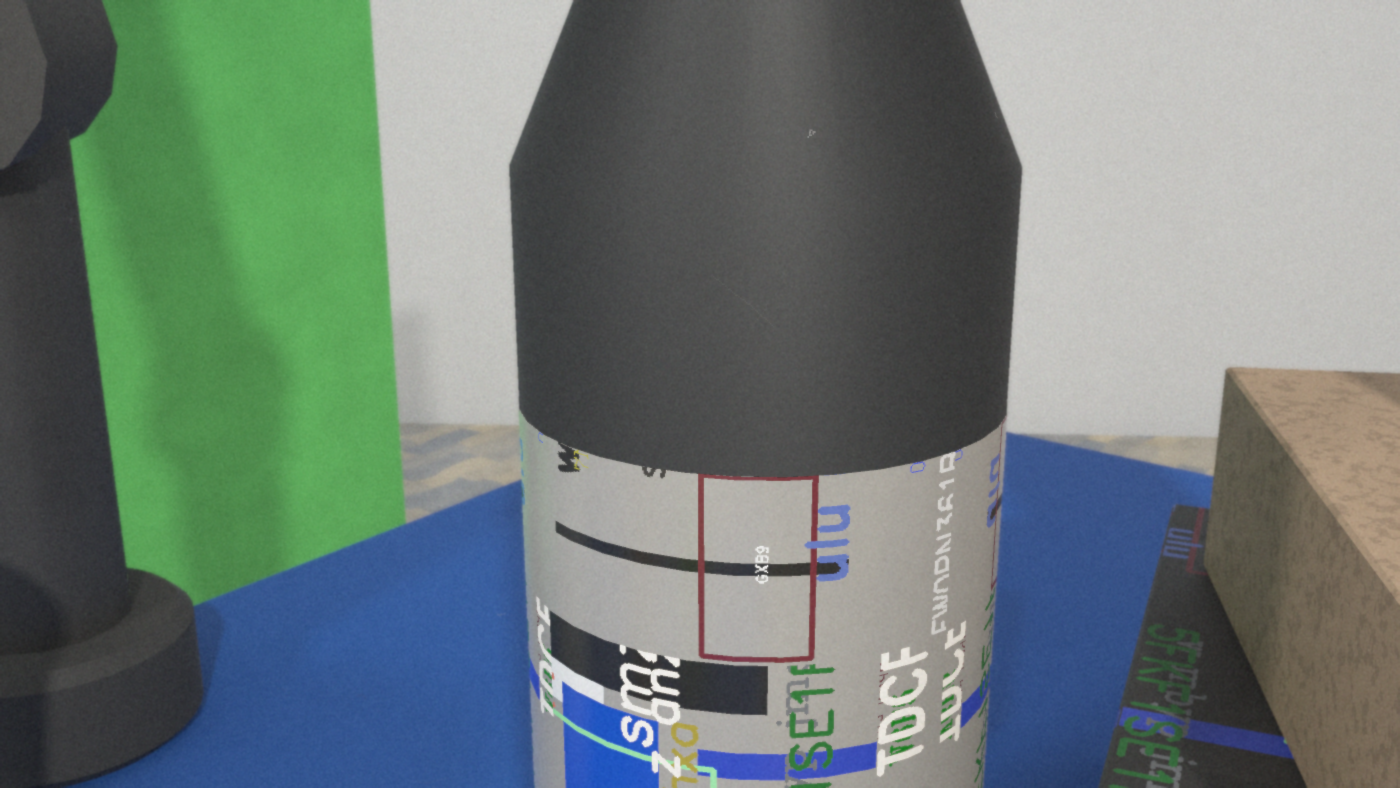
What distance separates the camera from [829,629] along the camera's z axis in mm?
193

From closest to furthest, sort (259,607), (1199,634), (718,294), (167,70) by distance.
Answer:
1. (718,294)
2. (1199,634)
3. (259,607)
4. (167,70)

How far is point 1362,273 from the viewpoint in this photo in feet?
8.90

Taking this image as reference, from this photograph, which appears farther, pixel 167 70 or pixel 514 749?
pixel 167 70

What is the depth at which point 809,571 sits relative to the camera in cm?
19.0

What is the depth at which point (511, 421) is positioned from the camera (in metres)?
2.91

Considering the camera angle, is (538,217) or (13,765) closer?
(538,217)

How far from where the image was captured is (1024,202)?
271.2 cm

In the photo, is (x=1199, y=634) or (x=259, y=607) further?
(x=259, y=607)

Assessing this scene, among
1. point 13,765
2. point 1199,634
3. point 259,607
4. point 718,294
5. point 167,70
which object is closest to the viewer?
point 718,294

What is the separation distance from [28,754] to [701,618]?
0.863 feet

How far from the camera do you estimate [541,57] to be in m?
2.69

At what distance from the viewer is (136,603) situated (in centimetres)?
41.4

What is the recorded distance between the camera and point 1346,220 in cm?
268.5

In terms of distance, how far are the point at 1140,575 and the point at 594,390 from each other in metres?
0.37

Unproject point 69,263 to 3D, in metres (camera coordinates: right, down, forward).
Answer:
(-0.166, -0.034, 0.371)

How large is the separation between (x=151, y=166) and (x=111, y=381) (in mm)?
125

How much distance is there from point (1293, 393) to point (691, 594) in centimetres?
16.9

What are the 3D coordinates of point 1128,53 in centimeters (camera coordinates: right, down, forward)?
(79.6, -63.3, 261.9)

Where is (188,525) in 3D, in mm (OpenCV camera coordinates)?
(-314, 81, 865)

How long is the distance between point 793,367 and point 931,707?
59mm

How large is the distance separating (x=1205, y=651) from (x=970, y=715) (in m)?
0.10

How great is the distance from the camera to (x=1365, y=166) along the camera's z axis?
2.65 m
